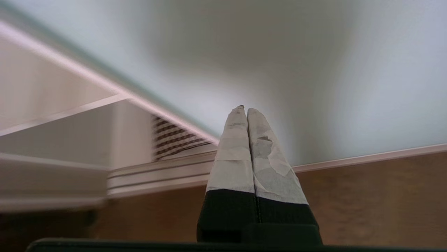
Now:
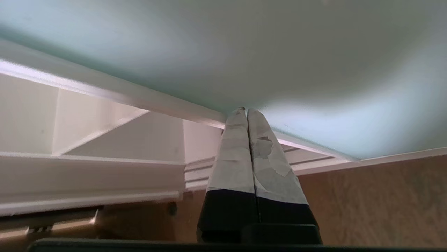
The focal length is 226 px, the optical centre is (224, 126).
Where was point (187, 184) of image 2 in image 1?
[110, 191]
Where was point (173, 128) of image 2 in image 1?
[104, 132]
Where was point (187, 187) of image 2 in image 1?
[109, 193]
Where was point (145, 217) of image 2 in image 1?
[52, 229]
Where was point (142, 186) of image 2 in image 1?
[60, 188]
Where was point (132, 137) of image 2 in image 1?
[56, 135]
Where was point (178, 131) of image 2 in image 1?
[109, 135]
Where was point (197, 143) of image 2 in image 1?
[127, 149]
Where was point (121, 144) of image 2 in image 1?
[42, 141]
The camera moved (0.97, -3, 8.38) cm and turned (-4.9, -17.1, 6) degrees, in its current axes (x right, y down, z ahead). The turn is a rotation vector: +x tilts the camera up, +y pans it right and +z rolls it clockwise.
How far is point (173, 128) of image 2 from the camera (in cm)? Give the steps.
In image 1: (104, 132)
Lens distortion: small
Corrected for the turn = (104, 132) rotated by (4.9, 17.1, -6) degrees = (181, 121)
Parallax in x = 181 - 173 = 8 px, too small to triangulate
Depth by eye ≈ 91.6 cm
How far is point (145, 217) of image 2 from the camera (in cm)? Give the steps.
In image 1: (52, 229)
Lens distortion: small
Corrected for the turn = (52, 229) rotated by (4.9, 17.1, -6) degrees = (153, 205)
Parallax in y = 205 - 217 = -12 px
Pixels from centre = 205 - 126 = 79 px
Depth = (focal length · move down - pixels from centre · move ahead) / parallax = (226 · (-3) - 79 · 8.38) / (-12) = (-678 - 662.02) / (-12) = -1340.02 / (-12) = 111.7 cm
